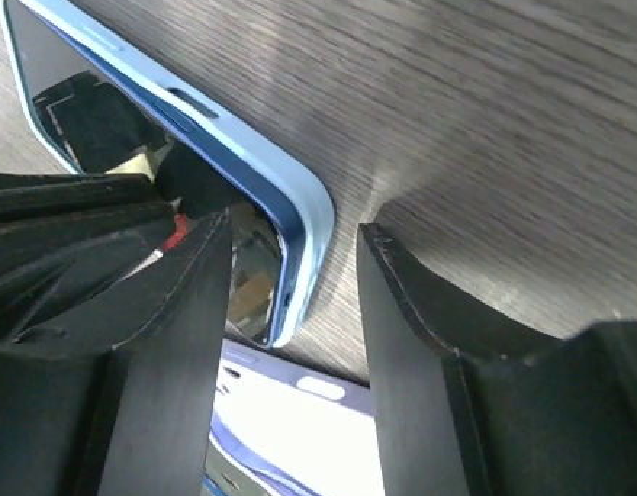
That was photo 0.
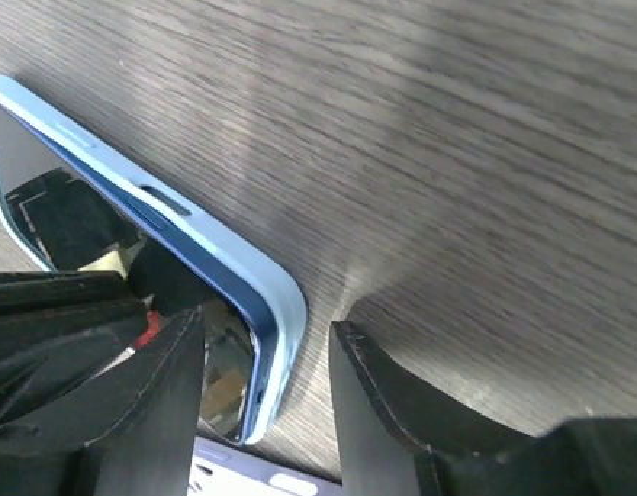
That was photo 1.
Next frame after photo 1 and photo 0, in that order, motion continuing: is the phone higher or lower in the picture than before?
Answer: Higher
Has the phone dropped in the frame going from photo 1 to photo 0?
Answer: No
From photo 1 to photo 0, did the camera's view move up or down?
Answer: Down
